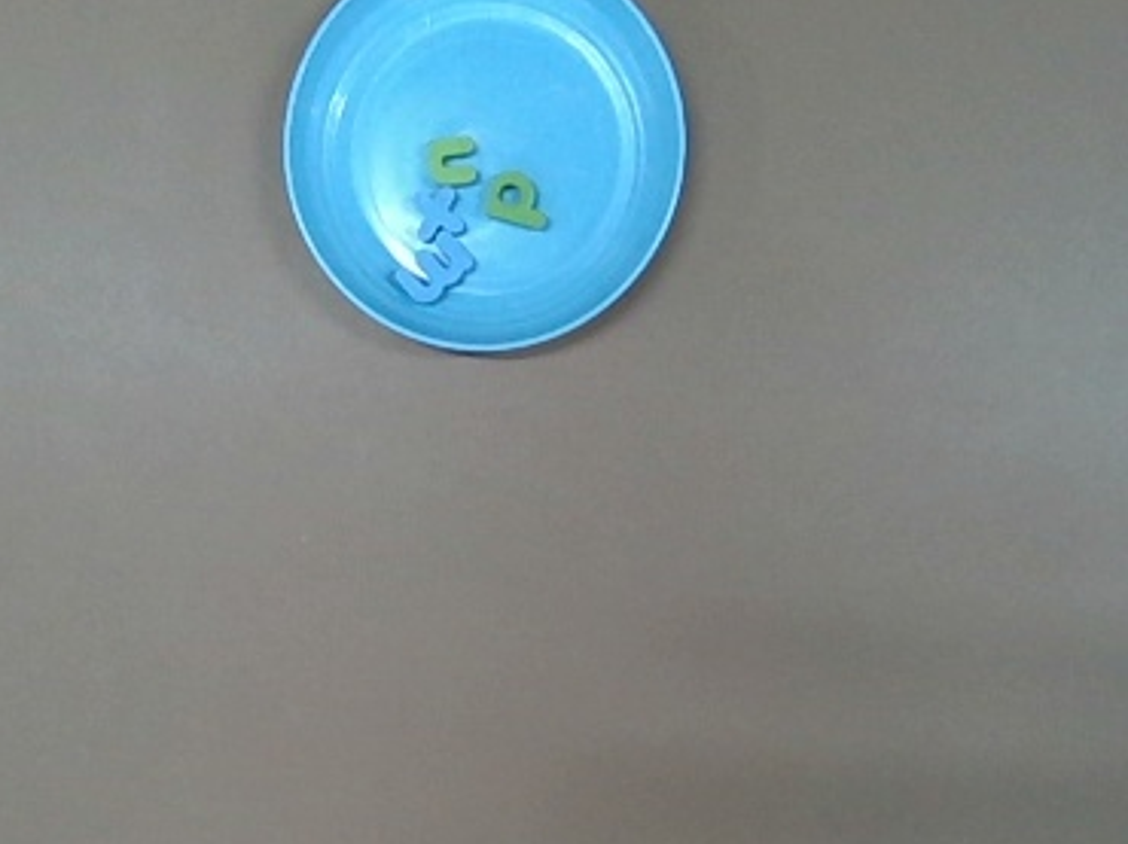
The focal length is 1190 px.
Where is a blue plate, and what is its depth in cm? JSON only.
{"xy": [489, 126], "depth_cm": 60.0}
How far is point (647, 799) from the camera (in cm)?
64.8
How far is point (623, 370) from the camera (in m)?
0.619
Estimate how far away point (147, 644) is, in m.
0.645
